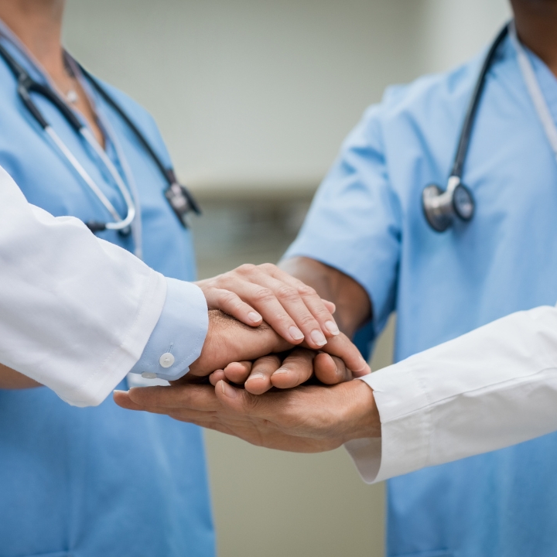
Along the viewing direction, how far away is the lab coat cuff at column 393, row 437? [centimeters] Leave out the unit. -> 95.8
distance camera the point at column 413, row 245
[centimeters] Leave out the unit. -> 117.8
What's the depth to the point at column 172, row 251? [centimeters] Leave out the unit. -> 117.9
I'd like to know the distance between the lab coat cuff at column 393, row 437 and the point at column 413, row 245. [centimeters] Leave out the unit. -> 28.3
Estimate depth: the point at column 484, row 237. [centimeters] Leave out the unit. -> 113.4
